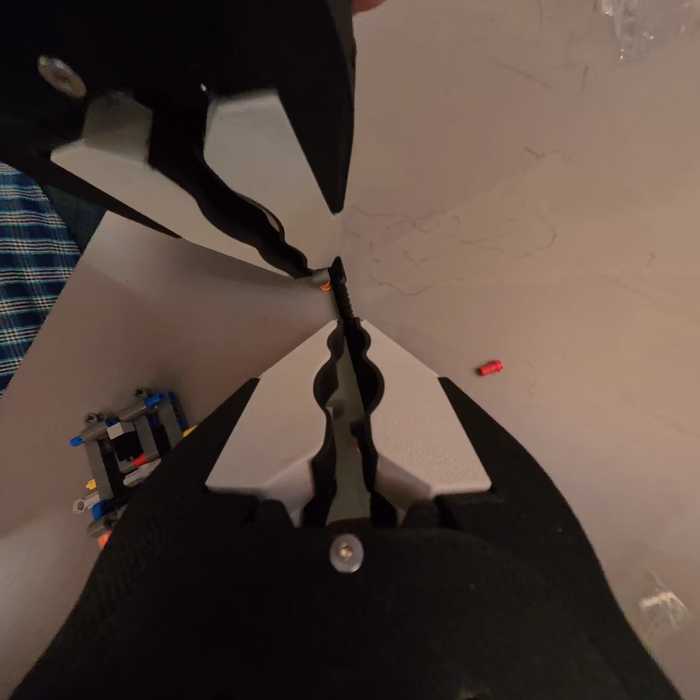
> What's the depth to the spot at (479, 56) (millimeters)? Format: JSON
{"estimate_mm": 169}
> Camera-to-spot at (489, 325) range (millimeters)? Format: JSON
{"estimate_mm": 148}
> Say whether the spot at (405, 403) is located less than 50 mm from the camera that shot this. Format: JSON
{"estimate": false}
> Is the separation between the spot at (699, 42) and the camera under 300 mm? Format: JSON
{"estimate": true}
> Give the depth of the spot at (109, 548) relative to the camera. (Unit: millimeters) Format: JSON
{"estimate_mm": 53}
